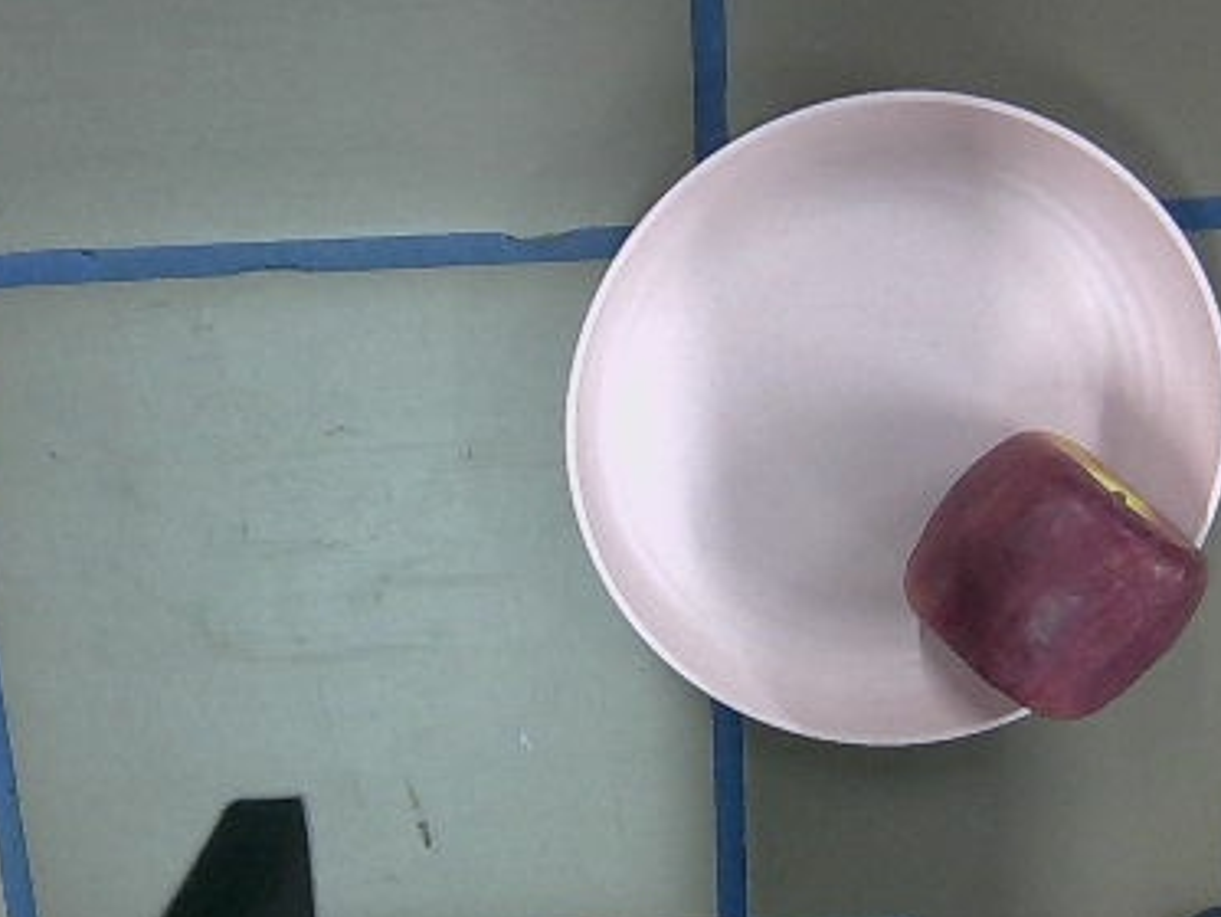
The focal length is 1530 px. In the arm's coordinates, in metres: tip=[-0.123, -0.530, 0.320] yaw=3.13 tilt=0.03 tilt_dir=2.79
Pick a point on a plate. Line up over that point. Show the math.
Plate: pixel (898, 283)
Spot straight below the gripper: (686, 364)
Gap right in the picture ≈ 0.065 m
Gap up in the picture ≈ 0.023 m
Picture right, in the arm's axes = (cos(yaw), sin(yaw)) = (cos(3.13), sin(3.13)) = (-1.000, 0.012)
Picture up, in the arm's axes = (-sin(yaw), cos(yaw)) = (-0.012, -1.000)
Move = gap right × picture right + gap up × picture up = 0.065 × (-1.000, 0.012) + 0.023 × (-0.012, -1.000) = (-0.065, -0.022) m
Goal = tip + move = (-0.123, -0.530) + (-0.065, -0.022) = (-0.188, -0.552) m
Distance to move = √((-0.065)² + (-0.022)²) = 0.069 m
Lined up before the move (within 0.02 m)? 0.069 ≥ 0.02, so no
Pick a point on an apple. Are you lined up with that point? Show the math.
Apple: pixel (1049, 578)
Spot straight below the gripper: (686, 364)
Gap right in the picture ≈ 0.096 m
Gap up in the picture ≈ -0.050 m
Picture right, in the arm's axes = (cos(yaw), sin(yaw)) = (cos(3.13), sin(3.13)) = (-1.000, 0.012)
Picture up, in the arm's axes = (-sin(yaw), cos(yaw)) = (-0.012, -1.000)
Move = gap right × picture right + gap up × picture up = 0.096 × (-1.000, 0.012) + (-0.050) × (-0.012, -1.000) = (-0.095, 0.051) m
Goal = tip + move = (-0.123, -0.530) + (-0.095, 0.051) = (-0.218, -0.479) m
Distance to move = √((-0.095)² + 0.051²) = 0.108 m
Lined up (within 0.02 m)? 0.108 ≥ 0.02, so no
